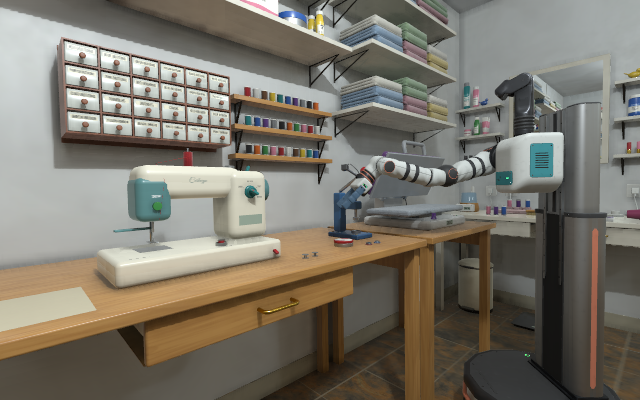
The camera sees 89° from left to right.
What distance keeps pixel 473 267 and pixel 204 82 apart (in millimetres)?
2220

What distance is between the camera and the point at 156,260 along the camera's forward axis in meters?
0.75

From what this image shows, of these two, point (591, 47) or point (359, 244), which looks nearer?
point (359, 244)

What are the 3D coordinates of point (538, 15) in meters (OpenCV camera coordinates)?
(1.624, -1.371, 2.418)

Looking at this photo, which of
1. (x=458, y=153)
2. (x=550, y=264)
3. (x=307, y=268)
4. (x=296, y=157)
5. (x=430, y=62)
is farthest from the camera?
(x=458, y=153)

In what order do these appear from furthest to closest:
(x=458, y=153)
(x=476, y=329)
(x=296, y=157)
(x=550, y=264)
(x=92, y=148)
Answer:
(x=458, y=153) → (x=476, y=329) → (x=296, y=157) → (x=550, y=264) → (x=92, y=148)

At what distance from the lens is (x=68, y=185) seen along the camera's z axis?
1.01 meters

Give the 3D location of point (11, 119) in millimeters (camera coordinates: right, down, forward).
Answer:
(-874, -228, 922)

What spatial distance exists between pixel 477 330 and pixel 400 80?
5.555 ft

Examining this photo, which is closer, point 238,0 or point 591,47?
point 238,0

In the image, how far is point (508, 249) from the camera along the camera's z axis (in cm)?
262.9

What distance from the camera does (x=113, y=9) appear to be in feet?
3.56

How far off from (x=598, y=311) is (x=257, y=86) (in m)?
1.54

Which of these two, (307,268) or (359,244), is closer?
(307,268)

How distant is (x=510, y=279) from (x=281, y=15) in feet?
8.38

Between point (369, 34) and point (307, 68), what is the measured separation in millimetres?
353

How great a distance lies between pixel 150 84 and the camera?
1047mm

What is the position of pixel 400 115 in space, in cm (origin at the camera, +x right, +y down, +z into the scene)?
(44.1, -46.3, 178.1)

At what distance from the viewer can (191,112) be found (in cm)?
113.9

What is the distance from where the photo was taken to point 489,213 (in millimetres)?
2308

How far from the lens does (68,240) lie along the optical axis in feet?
3.33

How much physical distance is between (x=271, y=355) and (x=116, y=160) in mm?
1082

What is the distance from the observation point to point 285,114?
1578mm
